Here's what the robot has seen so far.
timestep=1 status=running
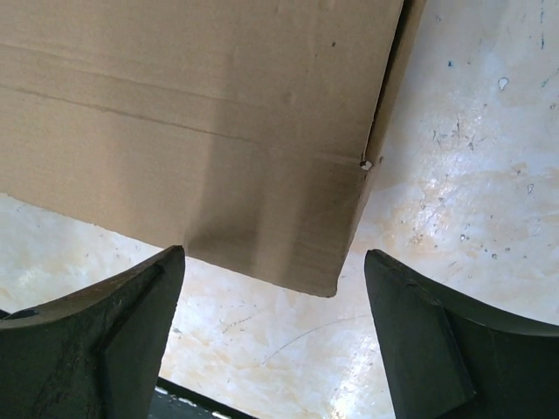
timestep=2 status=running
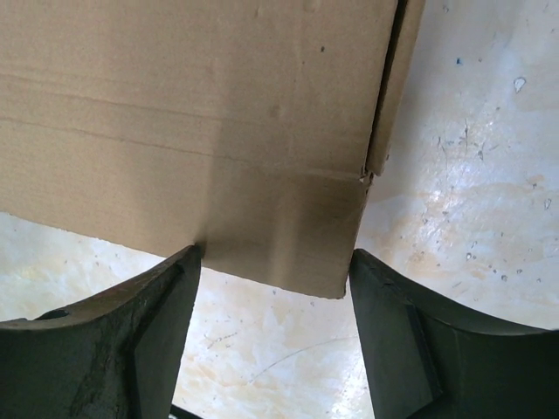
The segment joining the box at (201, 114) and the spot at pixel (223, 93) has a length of 1.1 centimetres.
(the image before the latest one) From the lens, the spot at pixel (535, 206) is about 17.9 centimetres away.
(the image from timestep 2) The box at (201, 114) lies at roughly 12.0 centimetres from the camera.
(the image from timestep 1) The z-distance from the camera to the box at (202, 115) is 12.7 centimetres.
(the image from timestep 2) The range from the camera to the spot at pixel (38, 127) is 14.0 centimetres.
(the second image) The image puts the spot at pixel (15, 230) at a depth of 26.4 centimetres.
